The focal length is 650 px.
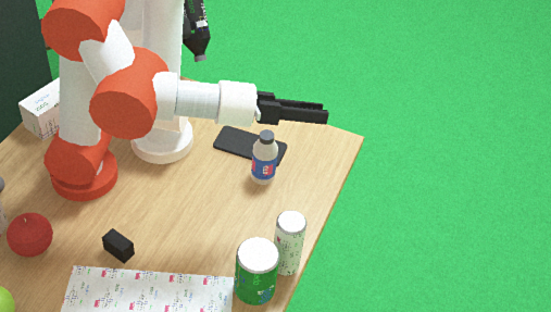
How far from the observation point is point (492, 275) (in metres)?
2.039

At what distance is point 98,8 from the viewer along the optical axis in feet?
3.224

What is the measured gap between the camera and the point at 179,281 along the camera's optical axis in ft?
3.863

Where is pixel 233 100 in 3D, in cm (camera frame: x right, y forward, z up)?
(-6.9, 103.9, 8.9)

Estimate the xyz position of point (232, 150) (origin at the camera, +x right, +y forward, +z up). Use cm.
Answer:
(-9.5, 140.1, 1.2)

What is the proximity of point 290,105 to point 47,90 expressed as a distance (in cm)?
59.3

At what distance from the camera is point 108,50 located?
993 mm

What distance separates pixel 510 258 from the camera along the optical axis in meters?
2.090

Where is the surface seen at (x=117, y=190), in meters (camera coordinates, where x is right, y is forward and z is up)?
(-0.322, 1.309, -0.071)

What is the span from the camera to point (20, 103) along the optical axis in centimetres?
135.3

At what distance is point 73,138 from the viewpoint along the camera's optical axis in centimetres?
118.6

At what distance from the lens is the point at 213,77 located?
2.575 meters

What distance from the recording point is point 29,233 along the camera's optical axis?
1136 millimetres

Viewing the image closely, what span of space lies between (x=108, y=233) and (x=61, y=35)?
38.6 centimetres
